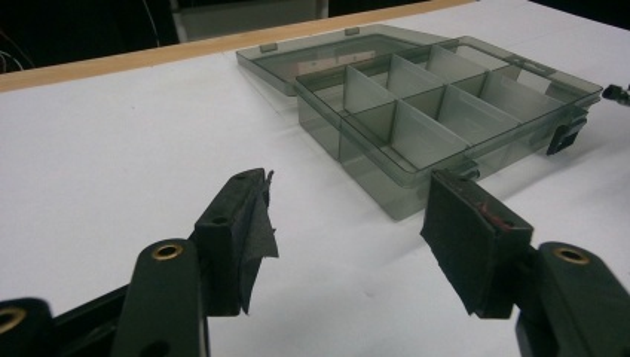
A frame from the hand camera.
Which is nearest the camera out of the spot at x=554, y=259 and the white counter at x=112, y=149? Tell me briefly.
Closer: the spot at x=554, y=259
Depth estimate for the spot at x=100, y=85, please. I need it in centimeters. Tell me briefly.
The spot at x=100, y=85 sits about 32.0cm away.
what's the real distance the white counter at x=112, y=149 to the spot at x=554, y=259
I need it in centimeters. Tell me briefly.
roughly 27.6cm
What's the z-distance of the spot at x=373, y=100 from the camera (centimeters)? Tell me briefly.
It's roughly 24.9cm from the lens.
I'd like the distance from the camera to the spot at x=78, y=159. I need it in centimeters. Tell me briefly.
It's 23.5cm away.
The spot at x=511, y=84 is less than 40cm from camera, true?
yes
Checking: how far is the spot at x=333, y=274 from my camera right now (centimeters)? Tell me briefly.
I'd estimate 17.1cm.
